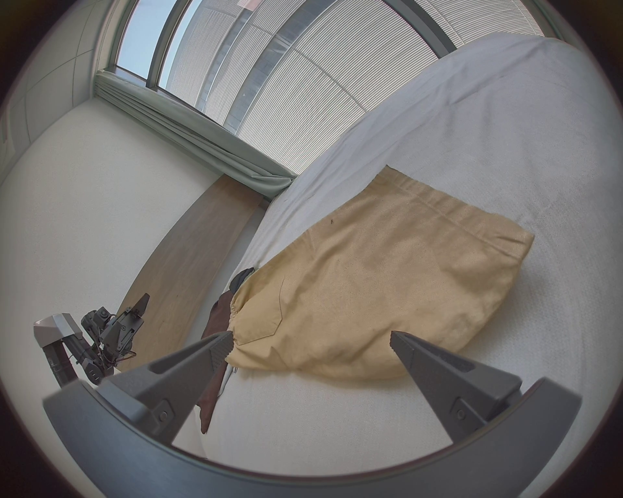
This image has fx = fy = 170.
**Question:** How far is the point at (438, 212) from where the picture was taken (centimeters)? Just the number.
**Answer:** 14.6

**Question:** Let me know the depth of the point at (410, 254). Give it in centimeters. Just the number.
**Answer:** 15.6

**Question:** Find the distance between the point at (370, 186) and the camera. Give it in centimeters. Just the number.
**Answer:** 26.3

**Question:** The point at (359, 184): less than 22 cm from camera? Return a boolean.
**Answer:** False

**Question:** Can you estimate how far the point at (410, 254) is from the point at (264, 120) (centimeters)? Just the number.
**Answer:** 128.5

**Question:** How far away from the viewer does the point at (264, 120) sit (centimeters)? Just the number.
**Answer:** 96.8

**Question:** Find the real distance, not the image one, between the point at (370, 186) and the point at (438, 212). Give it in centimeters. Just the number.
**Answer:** 13.9

